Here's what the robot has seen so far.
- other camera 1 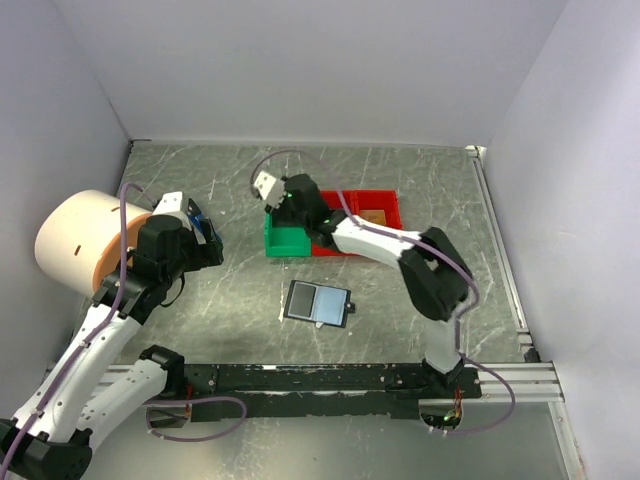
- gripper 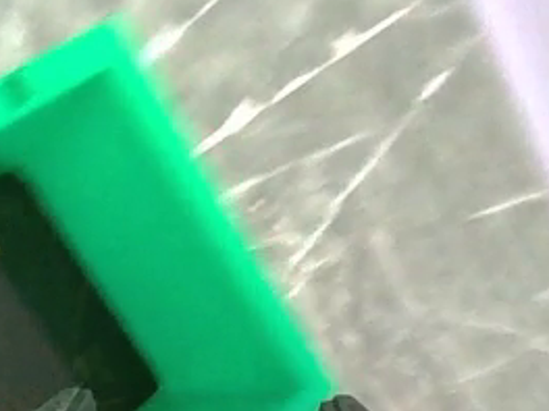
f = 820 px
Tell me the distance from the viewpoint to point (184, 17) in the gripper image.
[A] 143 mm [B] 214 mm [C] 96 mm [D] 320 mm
D
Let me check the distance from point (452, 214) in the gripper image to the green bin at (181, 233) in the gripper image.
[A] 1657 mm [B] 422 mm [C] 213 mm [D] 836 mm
C
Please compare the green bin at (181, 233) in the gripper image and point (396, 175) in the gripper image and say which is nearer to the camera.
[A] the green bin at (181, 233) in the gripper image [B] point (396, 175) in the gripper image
A
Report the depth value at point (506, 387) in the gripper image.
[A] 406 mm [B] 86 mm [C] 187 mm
A
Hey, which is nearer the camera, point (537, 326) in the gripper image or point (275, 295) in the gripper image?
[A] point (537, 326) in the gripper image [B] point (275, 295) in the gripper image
B
